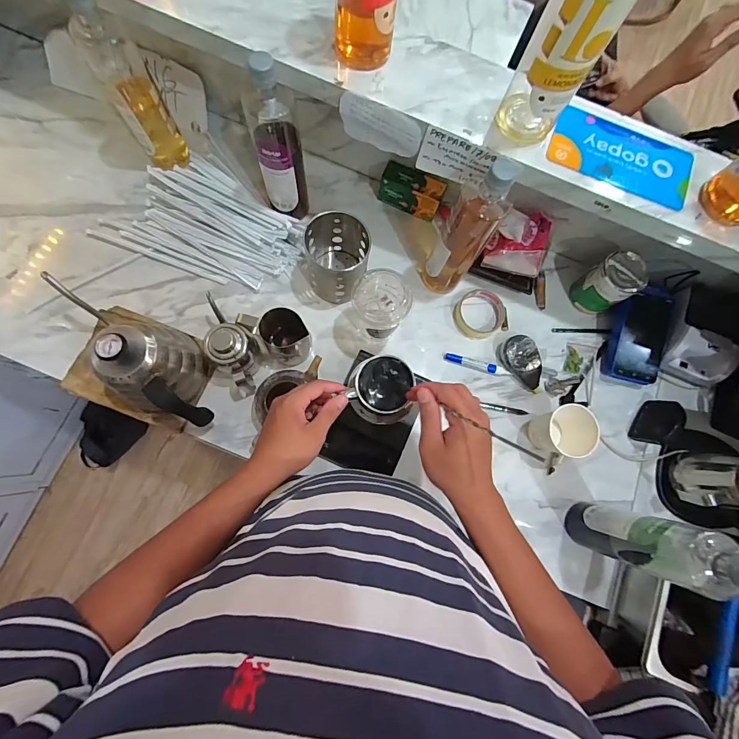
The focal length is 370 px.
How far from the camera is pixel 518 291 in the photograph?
26.70 inches

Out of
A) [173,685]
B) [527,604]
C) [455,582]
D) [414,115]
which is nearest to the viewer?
[173,685]

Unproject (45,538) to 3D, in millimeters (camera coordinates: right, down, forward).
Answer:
(-1113, 579, 1280)

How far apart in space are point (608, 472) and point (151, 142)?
943 mm

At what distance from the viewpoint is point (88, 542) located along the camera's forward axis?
1.30m

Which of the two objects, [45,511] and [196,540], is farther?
[45,511]

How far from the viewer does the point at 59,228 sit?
2.123ft

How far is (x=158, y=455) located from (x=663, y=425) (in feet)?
4.99

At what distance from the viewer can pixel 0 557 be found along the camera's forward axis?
47.69 inches

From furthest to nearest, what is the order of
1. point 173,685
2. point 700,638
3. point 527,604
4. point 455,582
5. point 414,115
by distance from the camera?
point 700,638, point 414,115, point 527,604, point 455,582, point 173,685

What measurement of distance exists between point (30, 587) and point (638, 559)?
5.605ft

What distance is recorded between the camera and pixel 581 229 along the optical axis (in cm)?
67.0

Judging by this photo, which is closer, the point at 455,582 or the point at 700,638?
the point at 455,582

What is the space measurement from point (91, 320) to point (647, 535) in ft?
2.86

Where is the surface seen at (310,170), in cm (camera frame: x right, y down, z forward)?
(-11.3, -38.0, 71.4)

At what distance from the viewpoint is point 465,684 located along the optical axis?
19.6cm

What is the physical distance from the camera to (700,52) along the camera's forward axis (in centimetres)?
65.6

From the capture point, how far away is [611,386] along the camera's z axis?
0.66 meters

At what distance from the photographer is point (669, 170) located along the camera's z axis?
464 mm

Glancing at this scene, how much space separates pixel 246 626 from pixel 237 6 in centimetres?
66.6

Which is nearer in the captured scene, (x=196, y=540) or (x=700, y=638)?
(x=196, y=540)

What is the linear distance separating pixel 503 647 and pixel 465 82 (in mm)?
588

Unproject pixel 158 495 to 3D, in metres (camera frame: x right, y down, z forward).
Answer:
(-0.739, 0.442, 1.308)
